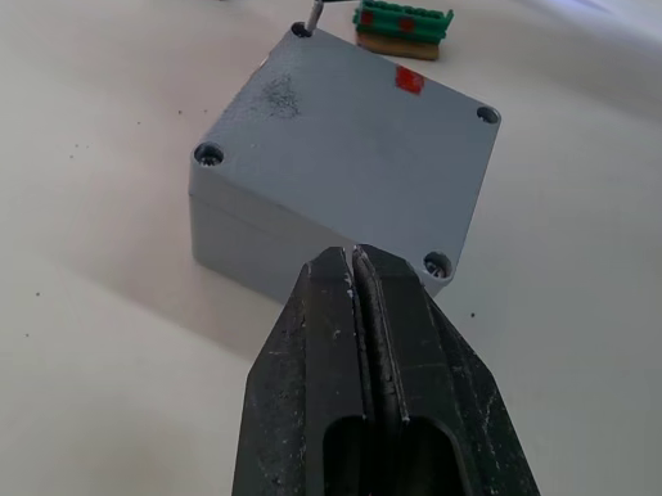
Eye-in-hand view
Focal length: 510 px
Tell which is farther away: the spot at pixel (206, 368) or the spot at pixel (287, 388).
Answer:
The farther one is the spot at pixel (206, 368).
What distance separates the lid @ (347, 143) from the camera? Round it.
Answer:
Its depth is about 0.14 m.
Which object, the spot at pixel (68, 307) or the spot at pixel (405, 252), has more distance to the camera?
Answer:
The spot at pixel (68, 307) is further away.
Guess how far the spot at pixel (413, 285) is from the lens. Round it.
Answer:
It's 0.08 m away.
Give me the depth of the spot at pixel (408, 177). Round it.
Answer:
It's roughly 0.14 m from the lens.
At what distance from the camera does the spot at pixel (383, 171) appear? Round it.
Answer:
I'd say 0.14 m.
